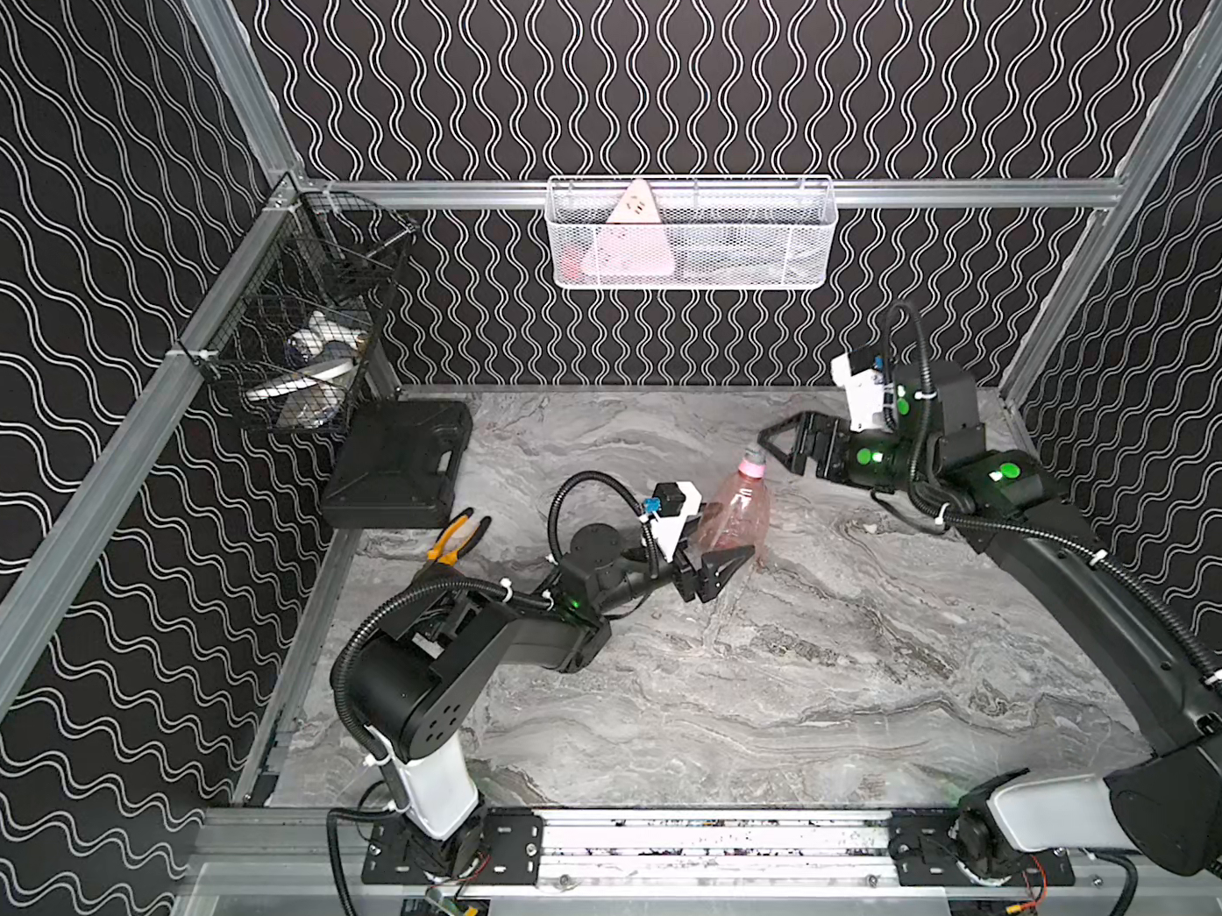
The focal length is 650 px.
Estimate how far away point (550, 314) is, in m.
1.152
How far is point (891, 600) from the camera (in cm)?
96.6
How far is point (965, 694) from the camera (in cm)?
87.8
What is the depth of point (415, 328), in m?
1.174
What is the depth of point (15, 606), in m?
0.530
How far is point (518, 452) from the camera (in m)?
1.141
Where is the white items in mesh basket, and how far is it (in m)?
(311, 390), 0.752 m
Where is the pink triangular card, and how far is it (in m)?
(634, 242), 0.899 m
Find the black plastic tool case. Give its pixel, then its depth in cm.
(394, 462), 105.8 cm
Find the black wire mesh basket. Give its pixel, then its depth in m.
(289, 350), 0.860 m
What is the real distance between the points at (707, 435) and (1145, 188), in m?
0.733
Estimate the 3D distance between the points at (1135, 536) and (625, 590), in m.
0.734
